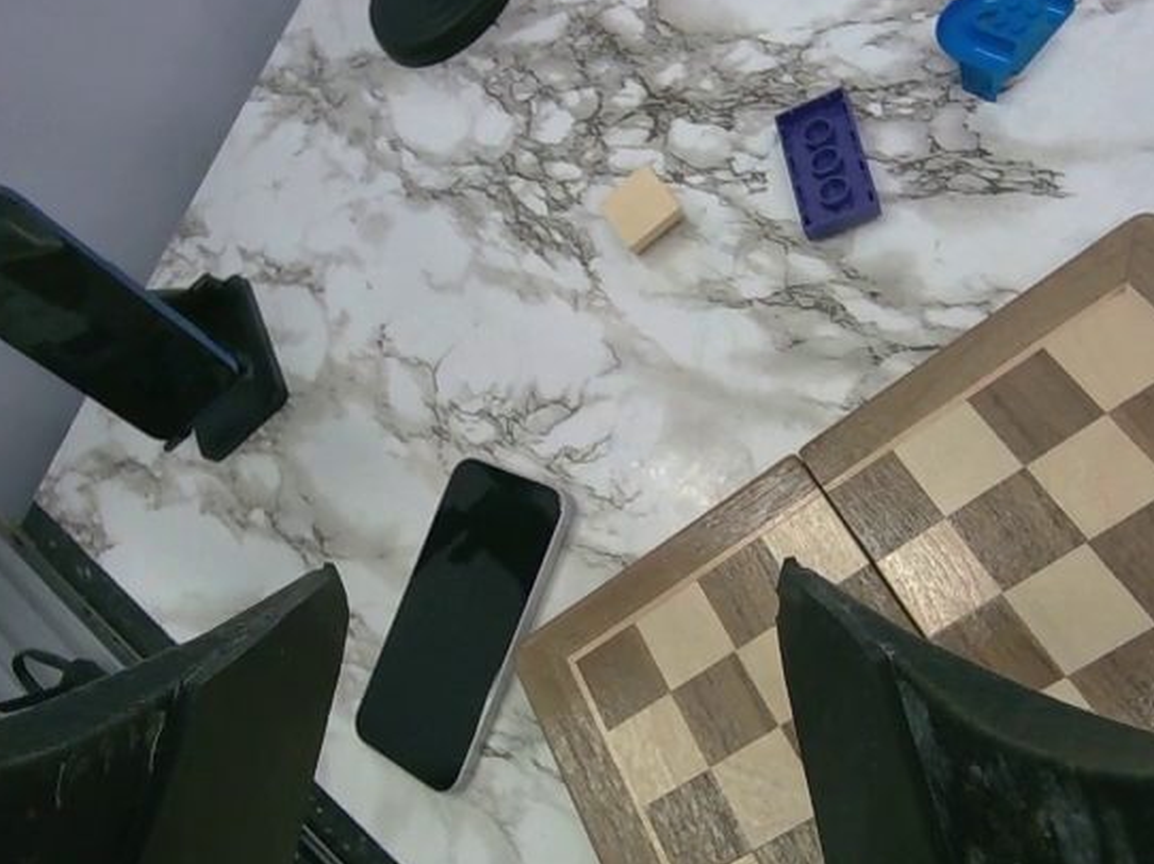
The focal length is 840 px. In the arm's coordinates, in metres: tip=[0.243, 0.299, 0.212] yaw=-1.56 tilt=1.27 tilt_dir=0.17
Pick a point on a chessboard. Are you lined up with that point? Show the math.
Chessboard: at (1044, 503)
Going straight down, the gripper lands at: (821, 695)
Offset right in the image: about 0.085 m
Offset up in the image: about 0.053 m
Image right, in the arm's axes = (cos(yaw), sin(yaw)) = (cos(-1.56), sin(-1.56)) = (0.011, -1.000)
Image up, in the arm's axes = (-sin(yaw), cos(yaw)) = (1.000, 0.011)
Move = offset right * image right + offset up * image up = 0.085 * (0.011, -1.000) + 0.053 * (1.000, 0.011) = (0.054, -0.084) m
New position = tip + move = (0.243, 0.299) + (0.054, -0.084) = (0.297, 0.215) m
Length of the move = sqrt(0.054^2 + (-0.084)^2) = 0.100 m
Lined up (within 0.02 m)? 0.100 >= 0.02, so no
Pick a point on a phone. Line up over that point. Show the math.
Phone: at (495, 535)
Going straight down, the gripper lands at: (821, 695)
Offset right in the image: about -0.139 m
Offset up in the image: about 0.081 m
Image right, in the arm's axes = (cos(yaw), sin(yaw)) = (cos(-1.56), sin(-1.56)) = (0.011, -1.000)
Image up, in the arm's axes = (-sin(yaw), cos(yaw)) = (1.000, 0.011)
Move = offset right * image right + offset up * image up = -0.139 * (0.011, -1.000) + 0.081 * (1.000, 0.011) = (0.079, 0.140) m
New position = tip + move = (0.243, 0.299) + (0.079, 0.140) = (0.322, 0.439) m
Length of the move = sqrt(0.079^2 + 0.140^2) = 0.161 m
Already lined up (within 0.02 m)? 0.161 >= 0.02, so no
